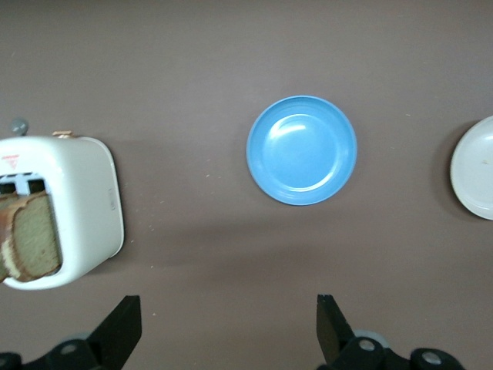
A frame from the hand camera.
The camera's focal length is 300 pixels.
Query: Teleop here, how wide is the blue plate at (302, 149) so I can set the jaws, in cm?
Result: 19.9
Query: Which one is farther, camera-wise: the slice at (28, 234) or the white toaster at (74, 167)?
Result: white toaster
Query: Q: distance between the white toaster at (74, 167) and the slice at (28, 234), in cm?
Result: 11.4
